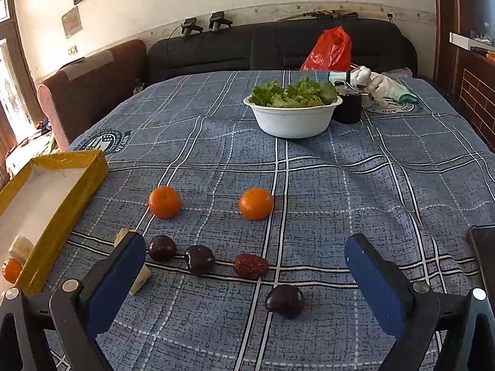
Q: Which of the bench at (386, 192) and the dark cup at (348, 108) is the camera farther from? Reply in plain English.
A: My answer is the dark cup.
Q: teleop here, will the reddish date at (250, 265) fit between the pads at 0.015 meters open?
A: No.
